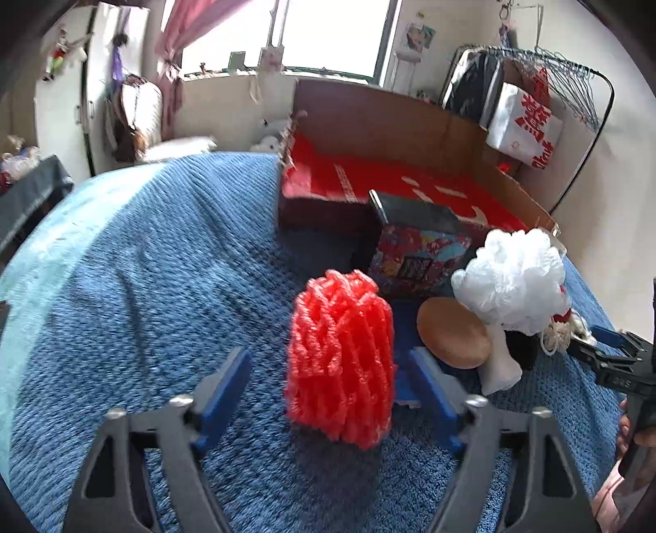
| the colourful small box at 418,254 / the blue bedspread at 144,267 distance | 20cm |
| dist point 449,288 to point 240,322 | 17cm |
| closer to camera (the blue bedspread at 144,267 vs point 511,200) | The blue bedspread at 144,267 |
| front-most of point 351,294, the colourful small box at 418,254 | Point 351,294 |
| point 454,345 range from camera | 12cm |
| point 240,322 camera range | 14cm |
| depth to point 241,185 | 27cm |
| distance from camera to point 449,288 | 20cm |
